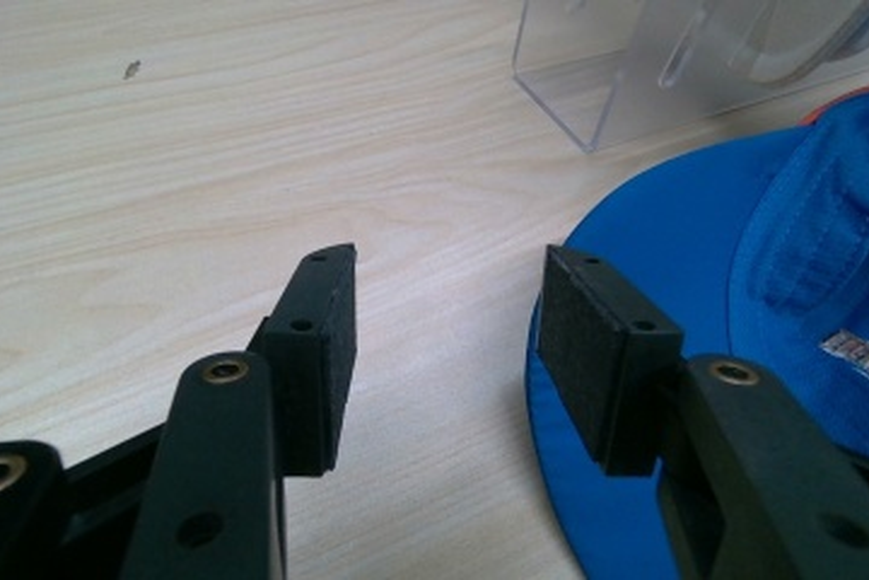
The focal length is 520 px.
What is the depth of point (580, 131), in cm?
23.3
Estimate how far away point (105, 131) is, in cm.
22.0
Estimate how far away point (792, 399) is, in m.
0.066
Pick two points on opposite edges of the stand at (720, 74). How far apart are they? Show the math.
True span ≈ 17.7 cm
Opposite edges: (515, 74), (855, 74)
Span in the image = 855 - 515 = 340 px
